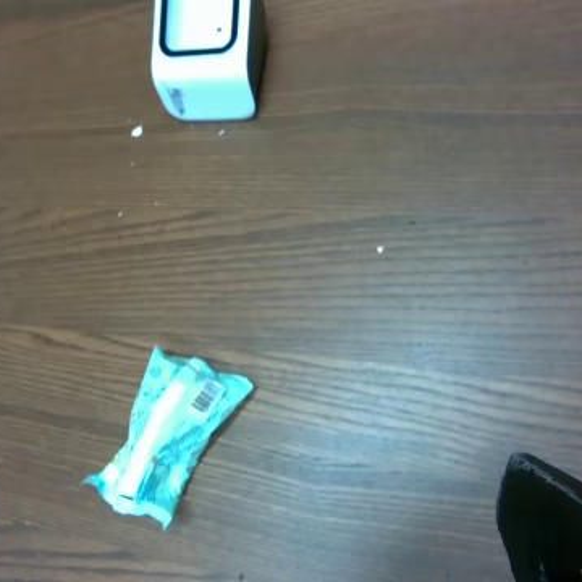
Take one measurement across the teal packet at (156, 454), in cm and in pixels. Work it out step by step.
Actual size: about 11.9 cm
Endpoints: (126, 512), (205, 364)
Apparent size = sqrt((205 - 126)^2 + (512 - 364)^2) = 168 px
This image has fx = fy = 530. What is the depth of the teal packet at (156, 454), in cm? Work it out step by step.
Distance = focal length * actual size / apparent size = 530 * 11.9 / 168 = 37.5 cm
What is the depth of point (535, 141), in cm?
40.4
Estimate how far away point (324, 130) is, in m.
0.461
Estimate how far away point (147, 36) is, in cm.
55.9
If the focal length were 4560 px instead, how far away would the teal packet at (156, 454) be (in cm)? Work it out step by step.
Distance = focal length * actual size / apparent size = 4560 * 11.9 / 168 = 323.0 cm
